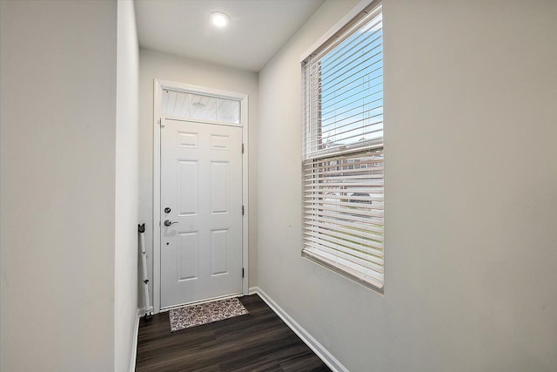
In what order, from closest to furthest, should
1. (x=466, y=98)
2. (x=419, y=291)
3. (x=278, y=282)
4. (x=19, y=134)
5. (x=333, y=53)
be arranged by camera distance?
1. (x=19, y=134)
2. (x=466, y=98)
3. (x=419, y=291)
4. (x=333, y=53)
5. (x=278, y=282)

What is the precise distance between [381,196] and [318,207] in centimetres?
62

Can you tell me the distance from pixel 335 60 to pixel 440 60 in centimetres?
86

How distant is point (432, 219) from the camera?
1.19 metres

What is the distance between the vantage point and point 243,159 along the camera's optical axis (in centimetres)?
312

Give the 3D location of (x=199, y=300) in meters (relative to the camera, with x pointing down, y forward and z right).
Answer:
(1.31, 2.88, -0.90)

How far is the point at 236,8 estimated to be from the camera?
2.04 metres

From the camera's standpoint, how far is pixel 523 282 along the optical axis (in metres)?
0.89

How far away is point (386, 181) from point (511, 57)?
721mm

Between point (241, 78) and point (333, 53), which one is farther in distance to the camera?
point (241, 78)

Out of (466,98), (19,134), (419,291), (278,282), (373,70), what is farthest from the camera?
(278,282)

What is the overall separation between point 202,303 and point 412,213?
2.52 metres

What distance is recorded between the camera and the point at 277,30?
2.33 meters

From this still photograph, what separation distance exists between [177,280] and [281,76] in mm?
2465

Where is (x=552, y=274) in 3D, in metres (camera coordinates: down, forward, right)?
(0.29, 0.83, 0.90)

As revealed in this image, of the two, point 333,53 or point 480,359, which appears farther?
point 333,53

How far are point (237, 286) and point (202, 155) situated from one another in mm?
1628

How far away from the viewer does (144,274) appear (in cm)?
256

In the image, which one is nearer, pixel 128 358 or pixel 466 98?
pixel 466 98

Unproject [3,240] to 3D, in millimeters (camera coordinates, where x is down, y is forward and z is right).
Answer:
(186, 870, -951)

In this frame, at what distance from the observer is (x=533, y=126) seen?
2.85 feet

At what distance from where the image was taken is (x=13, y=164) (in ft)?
2.89

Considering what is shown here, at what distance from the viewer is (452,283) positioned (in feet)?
3.64
